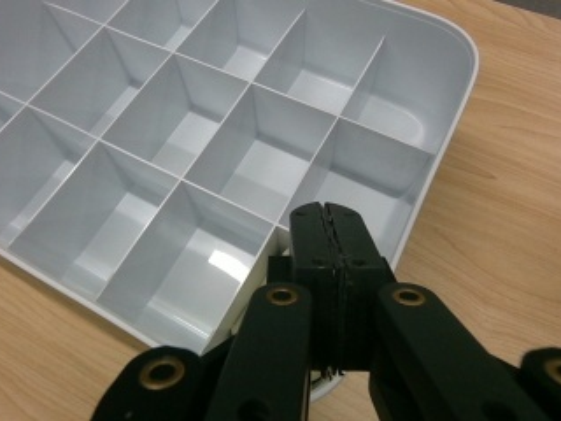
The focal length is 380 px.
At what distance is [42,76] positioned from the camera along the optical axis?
309 mm

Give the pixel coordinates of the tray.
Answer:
[463, 79]

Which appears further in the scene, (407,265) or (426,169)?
(407,265)

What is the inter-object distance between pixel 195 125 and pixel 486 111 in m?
0.227

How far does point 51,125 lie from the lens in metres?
0.255

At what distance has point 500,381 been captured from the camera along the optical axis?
5.1cm

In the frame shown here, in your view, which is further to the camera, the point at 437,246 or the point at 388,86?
the point at 388,86

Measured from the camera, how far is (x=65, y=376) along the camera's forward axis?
0.758 ft

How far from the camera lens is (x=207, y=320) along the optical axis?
0.778ft

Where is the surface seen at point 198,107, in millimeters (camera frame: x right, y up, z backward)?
(-64, 81, -301)

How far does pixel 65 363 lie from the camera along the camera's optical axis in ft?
0.767

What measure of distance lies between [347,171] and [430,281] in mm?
90

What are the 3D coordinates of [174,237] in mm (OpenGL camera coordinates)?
(-66, -17, -238)

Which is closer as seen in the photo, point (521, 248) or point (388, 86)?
point (521, 248)

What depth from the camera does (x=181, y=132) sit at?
0.298 meters

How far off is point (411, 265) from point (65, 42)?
0.321 meters

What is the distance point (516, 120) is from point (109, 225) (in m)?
0.311

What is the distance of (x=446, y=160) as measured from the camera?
27.6 cm
